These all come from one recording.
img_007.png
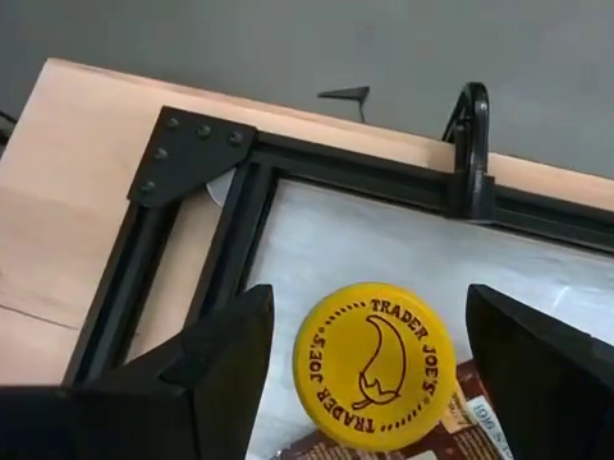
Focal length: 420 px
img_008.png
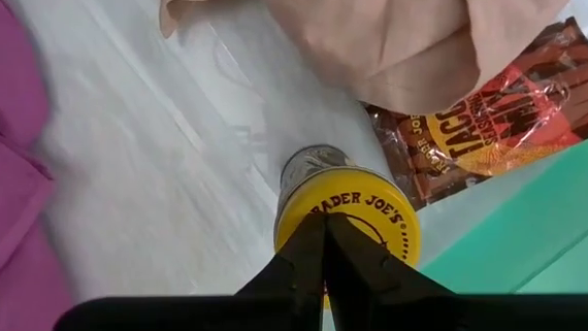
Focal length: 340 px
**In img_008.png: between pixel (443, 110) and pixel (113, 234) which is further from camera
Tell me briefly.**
Pixel (113, 234) is the more distant one.

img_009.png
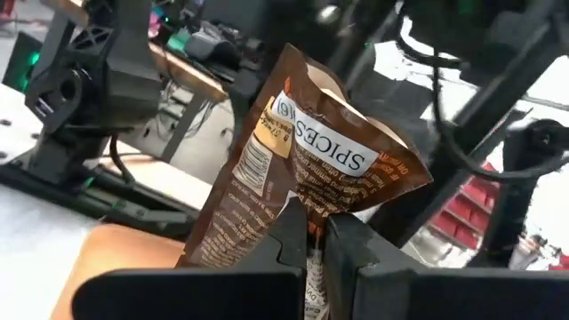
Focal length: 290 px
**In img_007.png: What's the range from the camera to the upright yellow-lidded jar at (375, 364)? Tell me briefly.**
117 mm, roughly.

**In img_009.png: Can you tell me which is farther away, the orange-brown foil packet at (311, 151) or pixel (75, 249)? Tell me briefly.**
Pixel (75, 249), it's more distant.

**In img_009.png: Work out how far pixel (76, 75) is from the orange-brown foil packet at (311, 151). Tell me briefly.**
That's roughly 259 mm.

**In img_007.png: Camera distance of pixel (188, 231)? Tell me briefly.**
254 mm or so.

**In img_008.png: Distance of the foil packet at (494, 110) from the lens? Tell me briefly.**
Around 194 mm.

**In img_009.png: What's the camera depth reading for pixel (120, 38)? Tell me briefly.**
It's 257 mm away.

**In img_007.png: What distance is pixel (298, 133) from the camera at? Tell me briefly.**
Looks like 262 mm.

